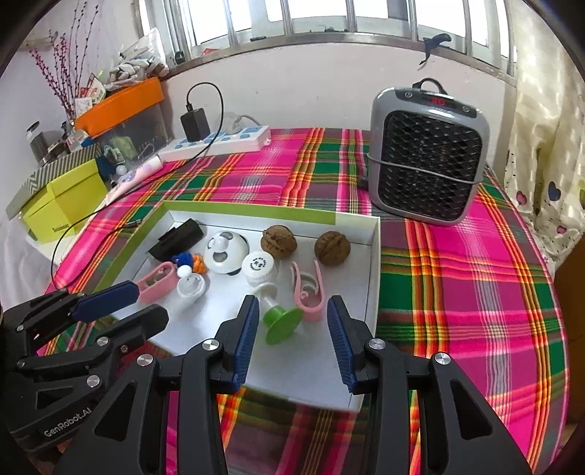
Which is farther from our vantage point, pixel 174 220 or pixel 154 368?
pixel 174 220

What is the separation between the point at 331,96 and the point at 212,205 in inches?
15.43

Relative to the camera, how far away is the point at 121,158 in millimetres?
429

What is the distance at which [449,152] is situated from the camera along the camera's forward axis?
0.472ft

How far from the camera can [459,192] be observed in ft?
0.525

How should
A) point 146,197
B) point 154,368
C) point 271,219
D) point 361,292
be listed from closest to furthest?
1. point 154,368
2. point 361,292
3. point 271,219
4. point 146,197

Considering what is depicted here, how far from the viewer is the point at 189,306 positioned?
0.177 meters

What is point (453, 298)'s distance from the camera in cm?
15.0

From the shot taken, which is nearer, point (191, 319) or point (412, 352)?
point (412, 352)

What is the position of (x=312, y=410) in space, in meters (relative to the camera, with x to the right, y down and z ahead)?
(0.014, 0.105, 0.114)

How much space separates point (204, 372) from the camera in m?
0.062

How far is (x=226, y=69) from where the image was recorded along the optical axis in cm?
40.4

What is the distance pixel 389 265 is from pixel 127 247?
0.257 m

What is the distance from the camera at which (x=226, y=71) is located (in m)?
0.408

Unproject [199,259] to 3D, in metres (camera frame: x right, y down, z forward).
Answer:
(-0.086, 0.013, 0.200)

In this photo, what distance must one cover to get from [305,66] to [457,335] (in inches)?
20.93

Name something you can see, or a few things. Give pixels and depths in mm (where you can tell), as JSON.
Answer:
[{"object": "orange bin", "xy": [121, 106], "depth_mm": 326}, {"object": "yellow box", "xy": [62, 201]}, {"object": "grey heater", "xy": [428, 157], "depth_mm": 158}]

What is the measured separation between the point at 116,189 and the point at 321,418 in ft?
1.607
